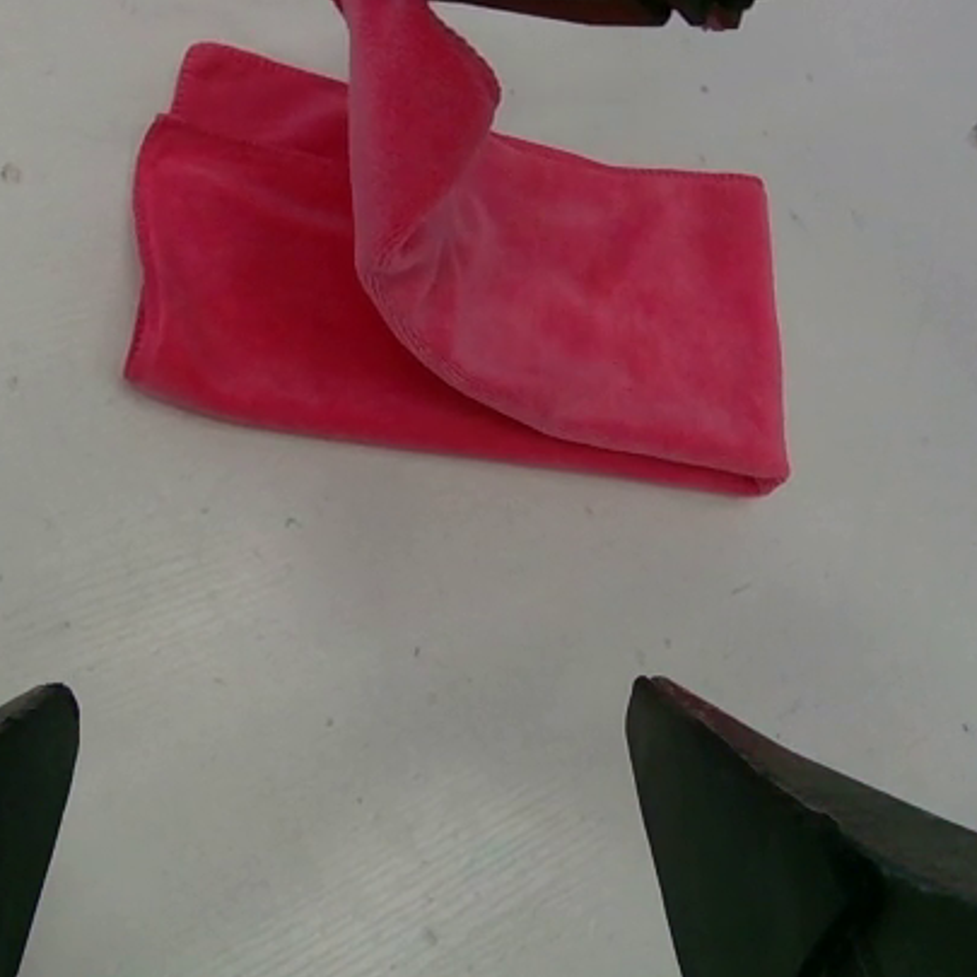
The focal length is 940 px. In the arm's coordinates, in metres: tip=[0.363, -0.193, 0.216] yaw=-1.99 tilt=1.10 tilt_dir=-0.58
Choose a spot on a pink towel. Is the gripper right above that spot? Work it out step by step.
Pink towel: pixel (387, 271)
Spot straight below the gripper: (204, 733)
Error right in the image ≈ 0.043 m
Error up in the image ≈ 0.147 m
Image right, in the arm's axes = (cos(yaw), sin(yaw)) = (cos(-1.99), sin(-1.99)) = (-0.407, -0.913)
Image up, in the arm's axes = (-sin(yaw), cos(yaw)) = (0.913, -0.407)
Move = error right × image right + error up × image up = 0.043 × (-0.407, -0.913) + 0.147 × (0.913, -0.407) = (0.117, -0.099) m
Goal = tip + move = (0.363, -0.193) + (0.117, -0.099) = (0.480, -0.292) m
Distance to move = √(0.117² + (-0.099)²) = 0.153 m
Lined up (within 0.02 m)? 0.153 ≥ 0.02, so no
